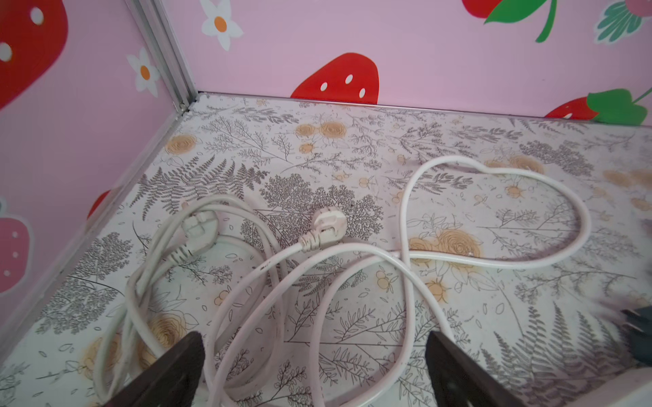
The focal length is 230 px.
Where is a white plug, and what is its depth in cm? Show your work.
Pixel: (327, 233)
Opposite edges: (313, 249), (339, 209)
Size in pixels = sqrt((339 - 313)^2 + (249 - 209)^2) = 48 px
Physical size: about 4.3 cm
Distance from the camera = focal length * physical size / size in pixels = 230 * 4.3 / 48 = 20.6 cm
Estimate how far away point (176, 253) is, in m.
0.202
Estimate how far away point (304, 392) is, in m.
0.161
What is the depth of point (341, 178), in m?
0.274
